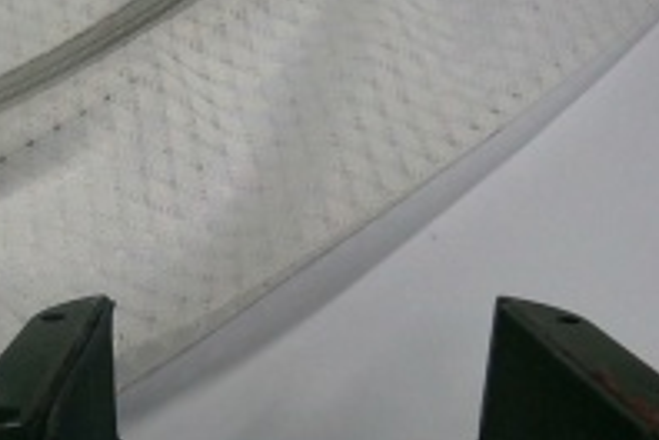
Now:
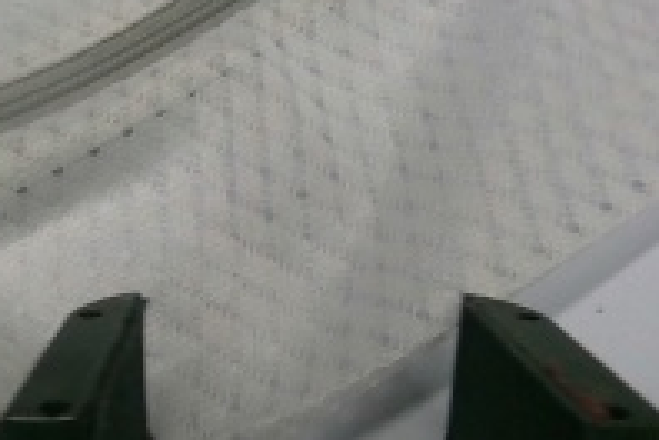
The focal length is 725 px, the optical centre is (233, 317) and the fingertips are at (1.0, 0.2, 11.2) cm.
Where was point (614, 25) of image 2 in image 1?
[428, 31]
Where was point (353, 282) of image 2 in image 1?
[242, 223]
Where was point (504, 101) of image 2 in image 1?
[351, 87]
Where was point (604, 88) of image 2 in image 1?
[423, 75]
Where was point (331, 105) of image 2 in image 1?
[218, 100]
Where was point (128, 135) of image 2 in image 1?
[57, 130]
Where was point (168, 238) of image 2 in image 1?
[94, 208]
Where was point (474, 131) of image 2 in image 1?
[329, 110]
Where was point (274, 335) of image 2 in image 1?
[184, 274]
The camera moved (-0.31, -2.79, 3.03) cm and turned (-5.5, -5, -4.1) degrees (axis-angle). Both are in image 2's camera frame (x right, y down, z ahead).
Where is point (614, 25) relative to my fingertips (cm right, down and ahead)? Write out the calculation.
Same point in image 1: (428, 31)
Lens distortion: small
Without the rotation = (428, 31) rotated by (5.5, 5, 4.1) degrees = (532, -45)
Disparity in x = 532 - 614 = -82 px
Pixels from centre = 532 - 233 = 299 px
Depth = (focal length * move right - pixels from centre * move ahead) / disparity = (725 * (-0.31) - 299 * 3.03) / (-82) = (-224.75 - 905.97) / (-82) = -1130.72 / (-82) = 13.8 cm
Right of the camera = (x - centre x) * depth / focal length = (614 - 233) * 13.8 / 725 = 7.3 cm
Down from the camera = (y - centre y) * depth / focal length = (25 - 317) * 13.8 / 725 = -5.6 cm
From the fingertips = (right, down, depth) - fingertips = (7.3, -5.6, 13.8) - (1.0, 0.2, 11.2) = (6.3, -5.8, 2.6) cm
Would the fingertips close on that exact spot? no
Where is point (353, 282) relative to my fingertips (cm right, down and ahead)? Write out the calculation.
Same point in image 1: (242, 223)
Lens distortion: small
Without the rotation = (242, 223) rotated by (5.5, 5, 4.1) degrees = (316, 154)
Disparity in y = 154 - 282 = -128 px
Pixels from centre = 154 - 317 = -163 px
Depth = (focal length * move down - pixels from centre * move ahead) / disparity = (725 * (-2.79) - (-163) * 3.03) / (-128) = (-2022.75 - (-493.89)) / (-128) = -1528.86 / (-128) = 11.9 cm
Right of the camera = (x - centre x) * depth / focal length = (353 - 233) * 11.9 / 725 = 2.0 cm
Down from the camera = (y - centre y) * depth / focal length = (282 - 317) * 11.9 / 725 = -0.6 cm
From the fingertips = (right, down, depth) - fingertips = (2.0, -0.6, 11.9) - (1.0, 0.2, 11.2) = (1.0, -0.8, 0.7) cm
Would the fingertips close on that exact spot? maybe
